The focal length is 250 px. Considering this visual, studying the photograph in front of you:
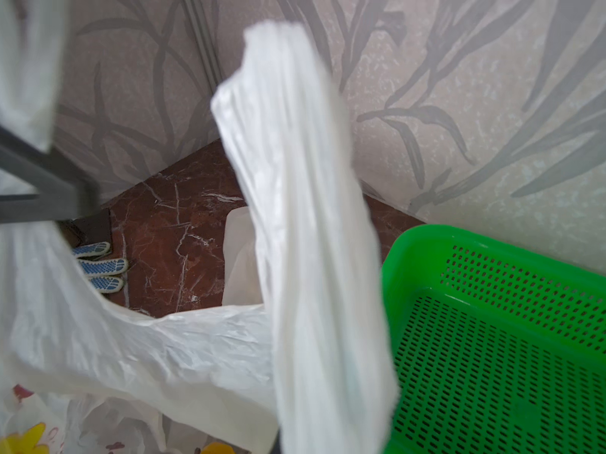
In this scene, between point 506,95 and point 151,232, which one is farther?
point 151,232

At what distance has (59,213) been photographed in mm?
110

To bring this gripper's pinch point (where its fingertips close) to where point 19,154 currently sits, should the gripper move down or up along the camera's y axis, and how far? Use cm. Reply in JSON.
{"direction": "up", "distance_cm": 7.7}

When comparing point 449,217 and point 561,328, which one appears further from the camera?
point 449,217

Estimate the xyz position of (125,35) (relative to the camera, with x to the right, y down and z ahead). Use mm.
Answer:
(-378, -382, 560)

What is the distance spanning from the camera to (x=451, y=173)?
1.369ft

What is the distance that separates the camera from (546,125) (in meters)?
0.306

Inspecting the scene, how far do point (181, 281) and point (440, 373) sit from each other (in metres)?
0.403

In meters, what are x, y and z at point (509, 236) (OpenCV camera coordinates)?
(0.337, 0.014, 0.405)

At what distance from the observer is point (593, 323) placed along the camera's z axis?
0.281 metres

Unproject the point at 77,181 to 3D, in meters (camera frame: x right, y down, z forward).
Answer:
(-0.093, -0.018, 0.108)

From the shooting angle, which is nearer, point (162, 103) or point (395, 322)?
point (395, 322)

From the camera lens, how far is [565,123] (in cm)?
29.3

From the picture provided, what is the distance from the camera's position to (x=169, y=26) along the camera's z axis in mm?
604

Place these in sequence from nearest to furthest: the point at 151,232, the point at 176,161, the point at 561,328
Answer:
1. the point at 561,328
2. the point at 151,232
3. the point at 176,161

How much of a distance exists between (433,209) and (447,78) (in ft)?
0.686

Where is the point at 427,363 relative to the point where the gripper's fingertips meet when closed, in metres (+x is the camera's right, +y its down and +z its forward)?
(0.154, 0.109, 0.221)

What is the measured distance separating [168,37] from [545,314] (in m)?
0.859

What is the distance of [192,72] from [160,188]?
30.5 centimetres

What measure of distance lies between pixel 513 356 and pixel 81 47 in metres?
0.879

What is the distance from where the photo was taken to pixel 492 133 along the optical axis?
349 mm

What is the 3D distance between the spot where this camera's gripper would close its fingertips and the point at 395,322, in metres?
0.282

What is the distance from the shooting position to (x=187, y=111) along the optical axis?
0.714 meters

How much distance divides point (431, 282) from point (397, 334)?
91 millimetres

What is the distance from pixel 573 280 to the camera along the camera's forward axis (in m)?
0.273

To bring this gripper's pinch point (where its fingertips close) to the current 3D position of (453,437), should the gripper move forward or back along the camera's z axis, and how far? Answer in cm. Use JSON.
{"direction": "forward", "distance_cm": 17.2}

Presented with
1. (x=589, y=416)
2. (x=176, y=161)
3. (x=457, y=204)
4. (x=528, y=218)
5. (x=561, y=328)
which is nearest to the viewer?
(x=589, y=416)
